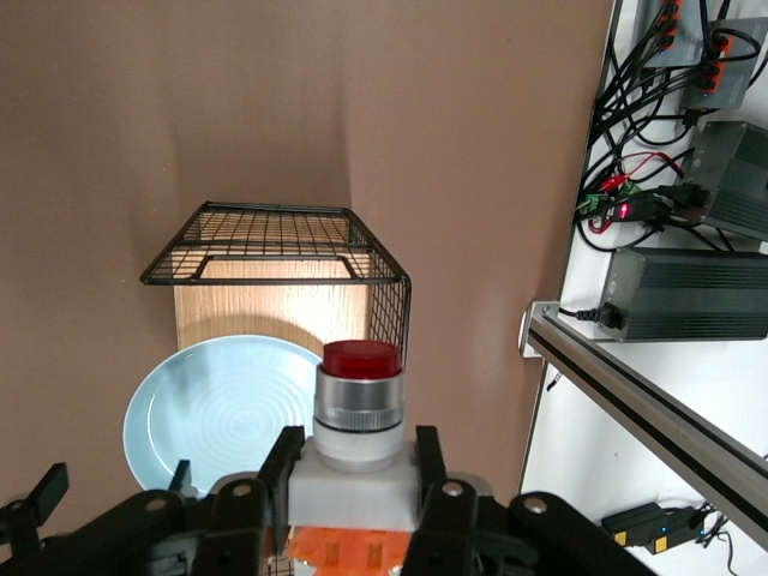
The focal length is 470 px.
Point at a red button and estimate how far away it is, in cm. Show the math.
Position in the image: (348, 359)
Edges: (323, 359), (400, 359)
Size in pixels = 400 - 323 = 77 px
Real size ~ 2.3 cm
Depth = focal length * real size / size in pixels = 470 * 2.3 / 77 = 14.0 cm
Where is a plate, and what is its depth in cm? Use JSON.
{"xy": [214, 407], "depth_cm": 38.7}
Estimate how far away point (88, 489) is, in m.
0.556
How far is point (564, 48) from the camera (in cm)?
51.1
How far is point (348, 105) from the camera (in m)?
0.481
